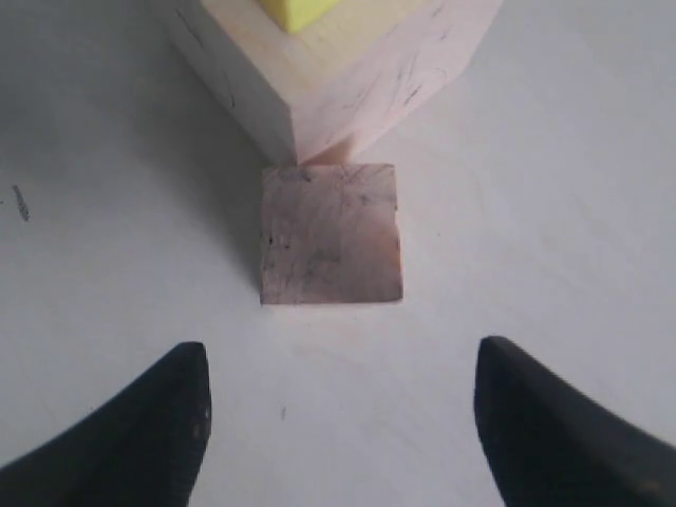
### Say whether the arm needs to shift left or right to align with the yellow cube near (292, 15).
Left.

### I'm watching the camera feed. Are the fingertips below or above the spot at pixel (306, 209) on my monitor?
Below.

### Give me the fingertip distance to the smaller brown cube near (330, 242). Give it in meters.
0.038 meters.

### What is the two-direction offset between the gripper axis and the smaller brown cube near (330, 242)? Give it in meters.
Left 0.003 meters, then up 0.022 meters.

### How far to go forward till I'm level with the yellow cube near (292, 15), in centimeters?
1.2 centimeters.

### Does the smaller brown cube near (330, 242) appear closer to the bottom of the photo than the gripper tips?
No.

